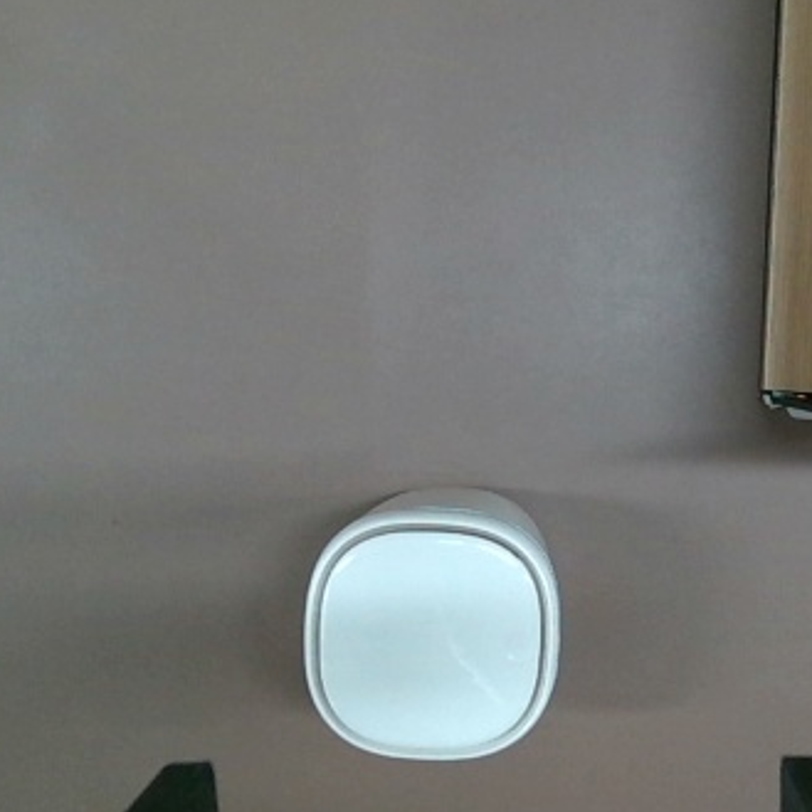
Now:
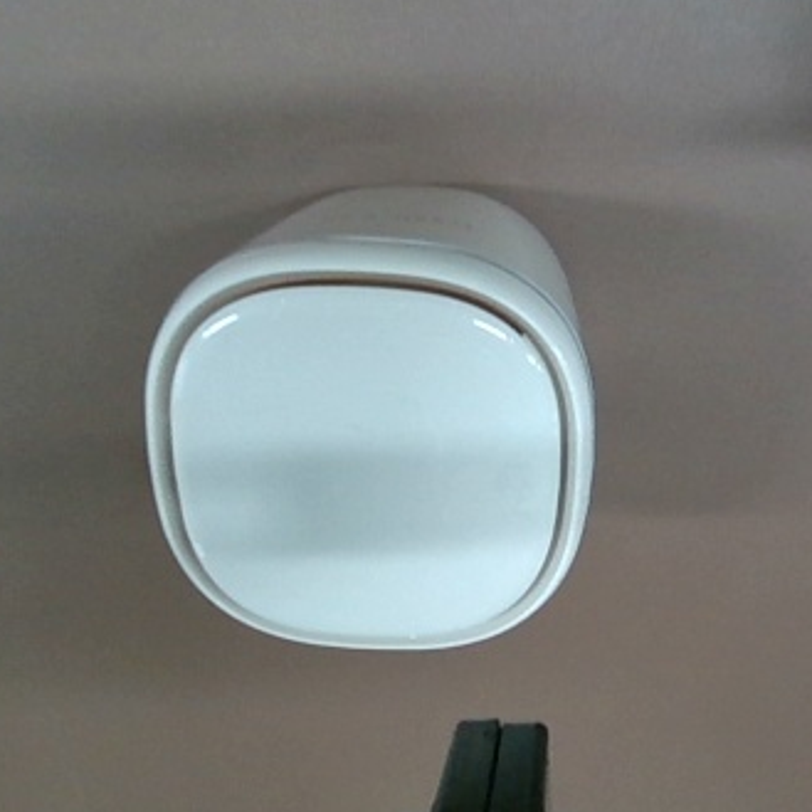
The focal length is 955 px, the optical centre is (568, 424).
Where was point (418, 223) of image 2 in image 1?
[459, 502]
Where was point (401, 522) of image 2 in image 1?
[446, 669]
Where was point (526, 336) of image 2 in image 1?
[521, 560]
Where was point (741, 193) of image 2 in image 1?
[652, 490]
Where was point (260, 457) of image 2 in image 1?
[368, 630]
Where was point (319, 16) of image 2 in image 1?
[400, 391]
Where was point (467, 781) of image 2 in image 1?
on the gripper
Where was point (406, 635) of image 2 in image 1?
[445, 747]
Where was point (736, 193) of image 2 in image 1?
[649, 490]
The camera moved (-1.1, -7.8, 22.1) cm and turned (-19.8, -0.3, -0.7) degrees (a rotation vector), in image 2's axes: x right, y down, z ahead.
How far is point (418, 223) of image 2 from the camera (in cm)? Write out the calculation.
Match in image 1: (459, 502)
Lens distortion: small
With the camera's turn undone = (459, 502) rotated by (19.8, 0.3, 0.7) degrees = (462, 164)
Shift in y = 164 − 223 = -59 px
Pixels from centre = 164 − 424 = -260 px
Depth = (focal length × move down − pixels from centre × move ahead) / shift = (955 × (-7.8) − (-260) × 22.1) / (-59) = (-7449 − (-5746)) / (-59) = -1703 / (-59) = 28.9 cm
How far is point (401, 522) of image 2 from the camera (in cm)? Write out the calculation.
Match in image 1: (446, 669)
Lens distortion: small
With the camera's turn undone = (446, 669) rotated by (19.8, 0.3, 0.7) degrees = (453, 332)
Shift in y = 332 − 522 = -190 px
Pixels from centre = 332 − 424 = -92 px
Depth = (focal length × move down − pixels from centre × move ahead) / shift = (955 × (-7.8) − (-92) × 22.1) / (-190) = (-7449 − (-2033.2)) / (-190) = -5415.8 / (-190) = 28.5 cm
